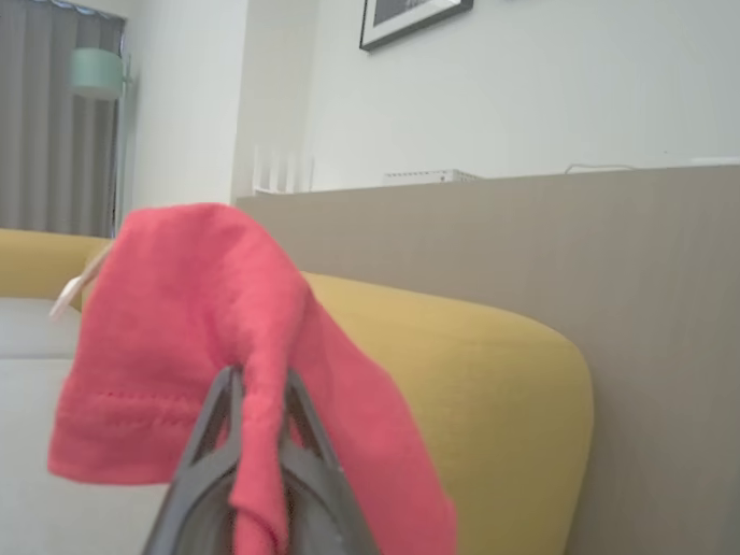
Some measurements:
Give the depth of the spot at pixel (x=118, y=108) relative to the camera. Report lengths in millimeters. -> Estimated at 3292 mm.
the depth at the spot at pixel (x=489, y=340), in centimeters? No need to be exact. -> I'd estimate 67 cm.
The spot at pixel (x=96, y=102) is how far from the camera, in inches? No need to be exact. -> Somewhere near 127 in.
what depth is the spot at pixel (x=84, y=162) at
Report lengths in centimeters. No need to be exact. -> I'd estimate 319 cm.
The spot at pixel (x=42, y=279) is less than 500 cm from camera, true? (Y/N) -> Y
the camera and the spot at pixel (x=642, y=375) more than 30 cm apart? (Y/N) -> Y
